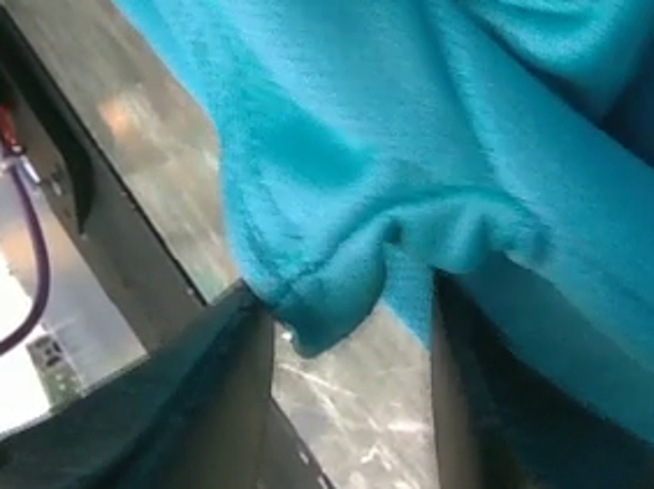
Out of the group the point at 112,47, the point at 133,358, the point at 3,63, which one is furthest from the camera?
the point at 133,358

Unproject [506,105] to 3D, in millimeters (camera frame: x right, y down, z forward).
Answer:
(19, -15, 96)

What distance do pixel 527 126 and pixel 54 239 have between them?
49.0 cm

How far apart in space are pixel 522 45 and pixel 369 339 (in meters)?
0.136

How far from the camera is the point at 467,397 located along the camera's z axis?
95 mm

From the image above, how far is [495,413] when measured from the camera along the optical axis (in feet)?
0.292

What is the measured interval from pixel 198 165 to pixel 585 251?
18.6 cm

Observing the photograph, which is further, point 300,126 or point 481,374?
point 300,126

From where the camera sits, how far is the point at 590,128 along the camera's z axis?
0.096m

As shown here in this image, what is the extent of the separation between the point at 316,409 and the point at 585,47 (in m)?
0.213

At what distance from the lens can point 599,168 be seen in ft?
0.309

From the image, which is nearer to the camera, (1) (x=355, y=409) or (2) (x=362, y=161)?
(2) (x=362, y=161)

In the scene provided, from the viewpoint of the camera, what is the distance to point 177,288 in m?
0.357

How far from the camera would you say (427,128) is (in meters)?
0.101

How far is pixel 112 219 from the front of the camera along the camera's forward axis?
389 millimetres

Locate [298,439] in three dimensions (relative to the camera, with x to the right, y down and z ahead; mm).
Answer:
(-10, 67, 324)

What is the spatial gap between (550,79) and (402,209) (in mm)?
23

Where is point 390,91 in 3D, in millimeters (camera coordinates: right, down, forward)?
(7, -17, 102)

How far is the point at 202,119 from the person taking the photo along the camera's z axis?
245 millimetres

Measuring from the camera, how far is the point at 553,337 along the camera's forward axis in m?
0.125

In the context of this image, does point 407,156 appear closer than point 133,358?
Yes

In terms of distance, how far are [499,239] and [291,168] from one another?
32 millimetres

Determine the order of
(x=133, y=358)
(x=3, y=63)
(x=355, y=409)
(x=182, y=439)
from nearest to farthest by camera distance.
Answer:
(x=182, y=439) < (x=355, y=409) < (x=3, y=63) < (x=133, y=358)
